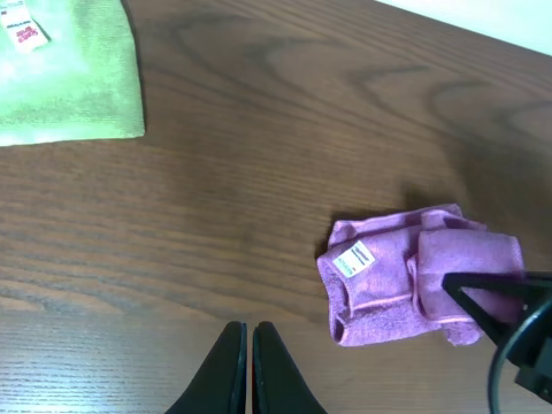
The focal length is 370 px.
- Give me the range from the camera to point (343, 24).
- 16.1 inches
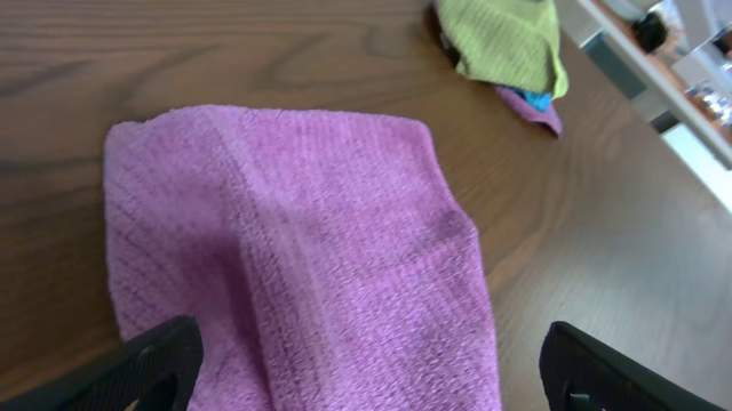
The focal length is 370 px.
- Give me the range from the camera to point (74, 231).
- 7.2 inches
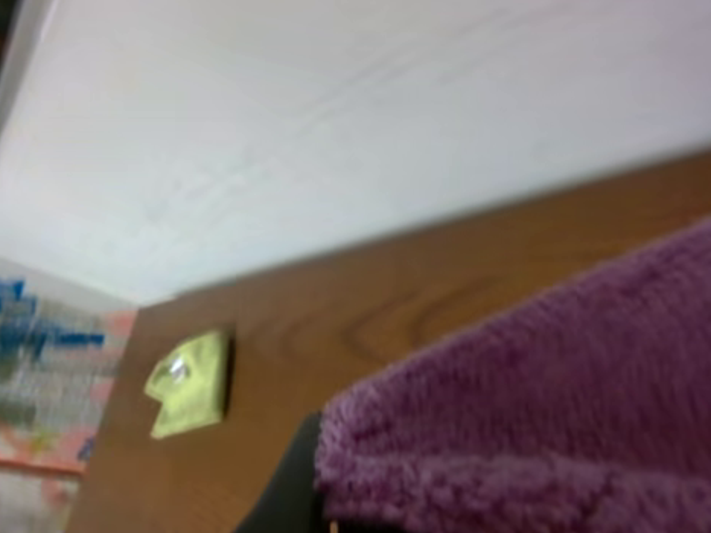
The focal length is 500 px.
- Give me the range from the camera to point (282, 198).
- 22.3 inches
